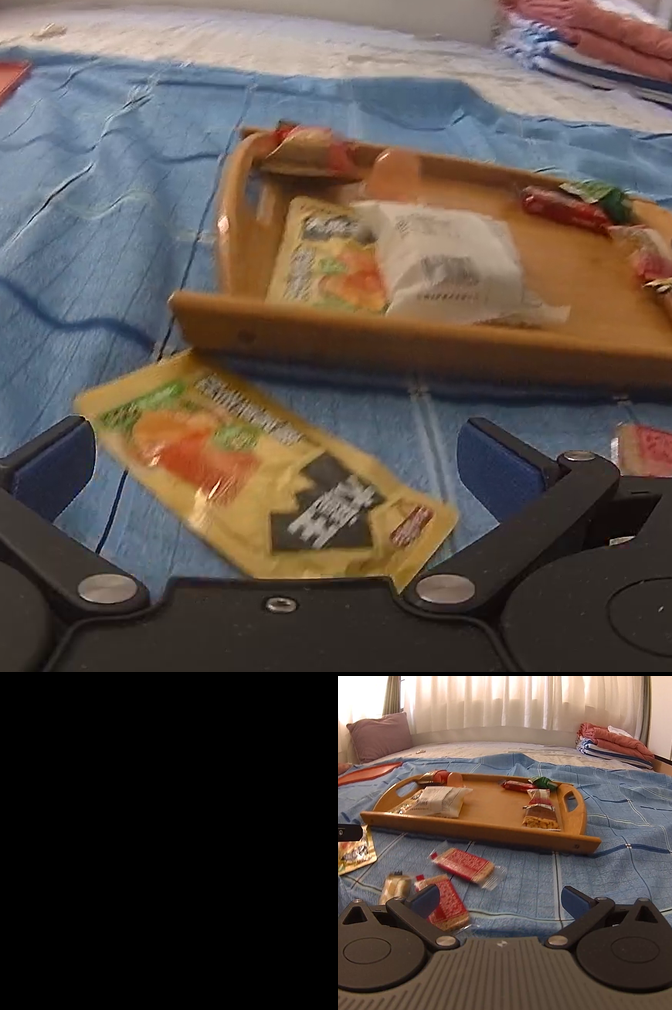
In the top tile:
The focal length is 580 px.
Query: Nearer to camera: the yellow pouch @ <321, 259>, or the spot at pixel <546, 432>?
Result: The spot at pixel <546, 432>.
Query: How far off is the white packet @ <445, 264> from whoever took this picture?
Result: 0.262 m.
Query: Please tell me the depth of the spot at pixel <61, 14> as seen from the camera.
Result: 1.128 m.
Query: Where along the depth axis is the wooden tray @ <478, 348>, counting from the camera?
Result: 0.239 m.
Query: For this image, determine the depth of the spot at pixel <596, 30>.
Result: 1.134 m.
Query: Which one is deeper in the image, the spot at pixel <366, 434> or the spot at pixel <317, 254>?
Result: The spot at pixel <317, 254>.
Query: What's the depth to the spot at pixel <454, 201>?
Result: 0.407 m.
